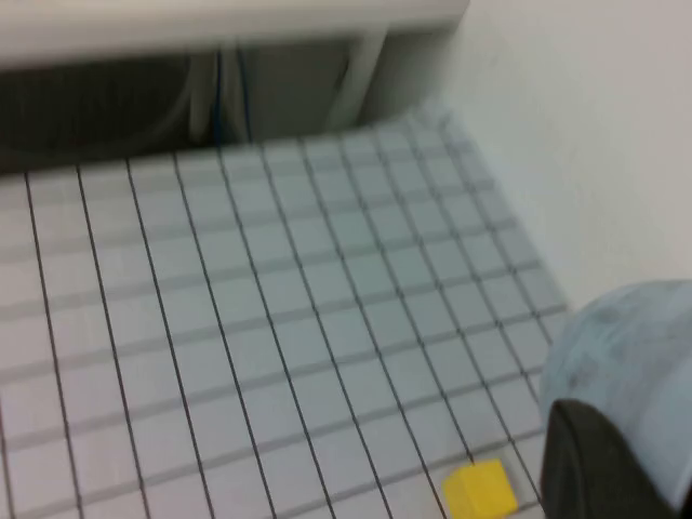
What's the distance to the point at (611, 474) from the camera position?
8.7 centimeters
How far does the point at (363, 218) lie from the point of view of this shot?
57.4 centimeters
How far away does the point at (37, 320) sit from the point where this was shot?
46.0 centimeters
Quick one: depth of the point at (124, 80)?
117.1 centimeters
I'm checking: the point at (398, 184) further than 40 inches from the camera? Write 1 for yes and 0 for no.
0
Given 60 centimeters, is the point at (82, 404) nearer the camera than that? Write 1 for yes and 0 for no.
1
